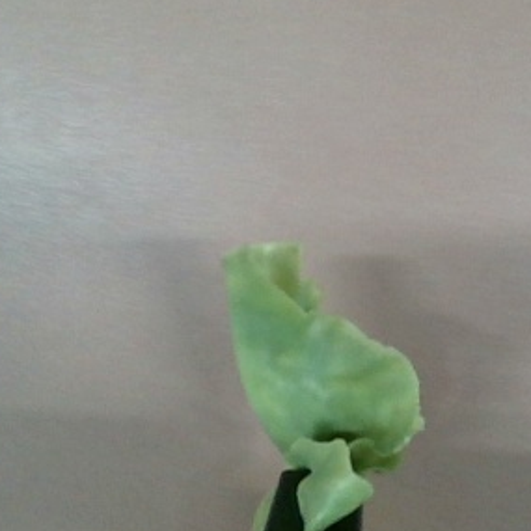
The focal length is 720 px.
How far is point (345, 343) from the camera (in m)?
0.144
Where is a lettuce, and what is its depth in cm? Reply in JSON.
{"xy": [319, 367], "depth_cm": 14.2}
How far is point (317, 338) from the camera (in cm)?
14.4
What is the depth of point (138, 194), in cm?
19.9
